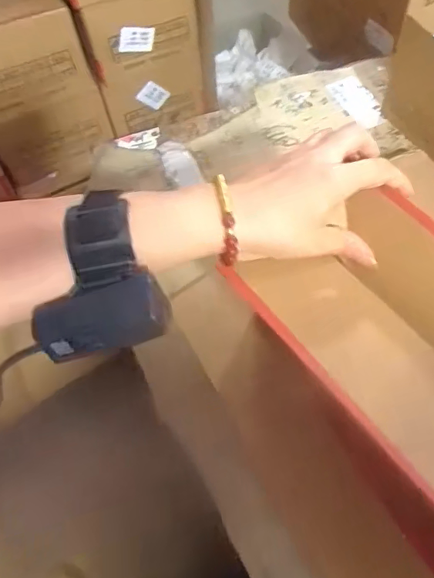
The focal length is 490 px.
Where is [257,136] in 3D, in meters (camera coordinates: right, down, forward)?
(0.052, -0.201, 0.616)

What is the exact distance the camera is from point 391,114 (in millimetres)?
605

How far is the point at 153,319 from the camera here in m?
0.28

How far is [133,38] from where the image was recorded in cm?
54.0

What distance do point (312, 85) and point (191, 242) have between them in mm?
441

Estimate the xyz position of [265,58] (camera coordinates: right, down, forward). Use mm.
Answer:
(113, -562, 1103)

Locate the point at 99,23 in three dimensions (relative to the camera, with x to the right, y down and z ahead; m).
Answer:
(-0.126, -0.285, 0.504)

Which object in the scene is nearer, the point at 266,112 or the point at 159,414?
the point at 159,414

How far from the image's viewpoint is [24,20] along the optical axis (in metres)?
0.46

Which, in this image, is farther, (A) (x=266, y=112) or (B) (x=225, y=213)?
(A) (x=266, y=112)

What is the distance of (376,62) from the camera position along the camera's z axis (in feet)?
2.23

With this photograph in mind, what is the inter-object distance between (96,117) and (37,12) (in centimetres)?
16.8

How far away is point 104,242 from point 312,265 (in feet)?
0.46

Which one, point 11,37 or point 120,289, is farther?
point 11,37

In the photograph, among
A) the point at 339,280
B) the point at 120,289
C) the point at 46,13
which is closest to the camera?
the point at 120,289

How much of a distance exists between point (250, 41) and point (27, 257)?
3.368ft

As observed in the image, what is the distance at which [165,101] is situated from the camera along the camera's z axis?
648 millimetres

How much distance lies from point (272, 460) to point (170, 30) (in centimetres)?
47.1

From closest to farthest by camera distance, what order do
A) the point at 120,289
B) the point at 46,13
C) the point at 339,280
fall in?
1. the point at 120,289
2. the point at 339,280
3. the point at 46,13

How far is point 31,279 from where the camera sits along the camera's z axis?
0.31 meters

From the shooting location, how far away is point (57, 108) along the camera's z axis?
0.58 meters

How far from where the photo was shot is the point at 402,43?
0.52 meters

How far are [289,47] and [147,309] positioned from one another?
41.41 inches
